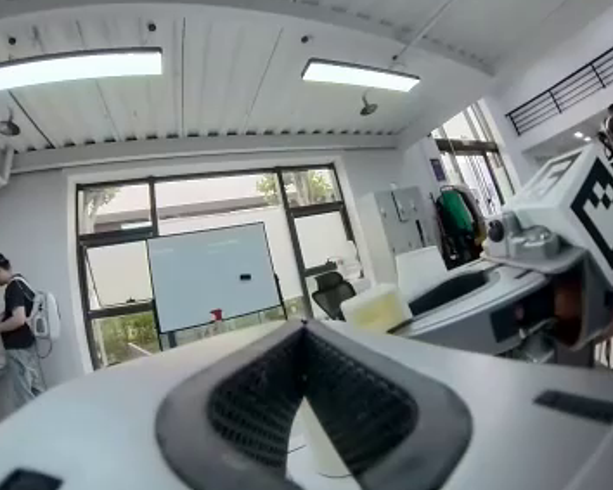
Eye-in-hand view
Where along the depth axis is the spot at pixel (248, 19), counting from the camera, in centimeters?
That's 122.3 centimeters.
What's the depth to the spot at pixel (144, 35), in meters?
About 1.260 meters.
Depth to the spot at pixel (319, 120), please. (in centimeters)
I'd estimate 320.3 centimeters.
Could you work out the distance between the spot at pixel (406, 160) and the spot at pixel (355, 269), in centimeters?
They're about 244.0 centimeters apart.
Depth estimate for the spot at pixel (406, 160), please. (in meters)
Somewhere near 4.373 meters.
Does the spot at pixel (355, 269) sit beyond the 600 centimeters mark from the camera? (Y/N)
N
